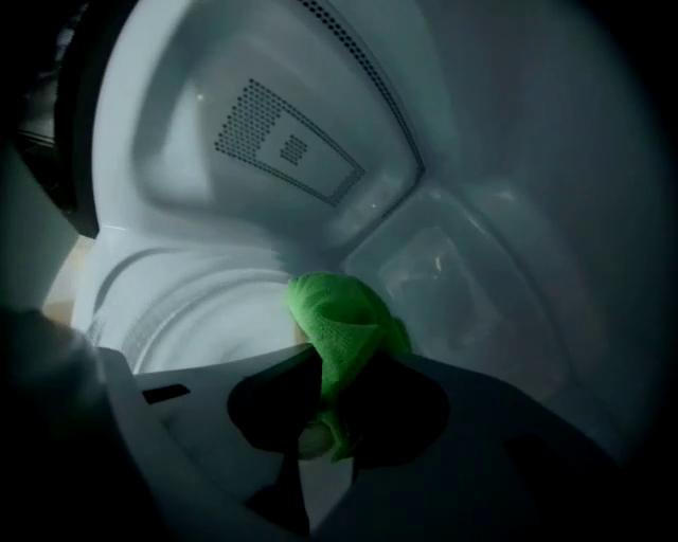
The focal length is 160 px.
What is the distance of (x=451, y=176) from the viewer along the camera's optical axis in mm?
134

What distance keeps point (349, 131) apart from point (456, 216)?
0.484ft

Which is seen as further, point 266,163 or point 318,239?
point 318,239

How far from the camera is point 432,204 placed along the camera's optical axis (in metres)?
0.172

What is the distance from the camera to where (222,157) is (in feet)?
0.289

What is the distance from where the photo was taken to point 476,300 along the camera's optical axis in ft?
0.502

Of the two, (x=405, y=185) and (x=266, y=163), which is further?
(x=405, y=185)

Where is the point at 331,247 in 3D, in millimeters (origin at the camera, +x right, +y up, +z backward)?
(-13, 27, -215)

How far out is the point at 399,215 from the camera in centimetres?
19.4

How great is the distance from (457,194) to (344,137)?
133 mm

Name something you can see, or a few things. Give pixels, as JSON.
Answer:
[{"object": "green cloth", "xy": [345, 317]}, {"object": "turntable plate", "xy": [184, 312]}]

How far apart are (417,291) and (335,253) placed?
121 mm

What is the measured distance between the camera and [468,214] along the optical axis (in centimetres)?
14.8

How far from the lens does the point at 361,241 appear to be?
0.222m

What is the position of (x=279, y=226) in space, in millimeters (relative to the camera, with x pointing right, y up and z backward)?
(-64, 43, -158)

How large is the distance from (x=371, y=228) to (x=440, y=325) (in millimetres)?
153

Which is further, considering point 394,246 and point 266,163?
point 394,246

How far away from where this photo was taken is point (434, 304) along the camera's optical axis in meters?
0.178
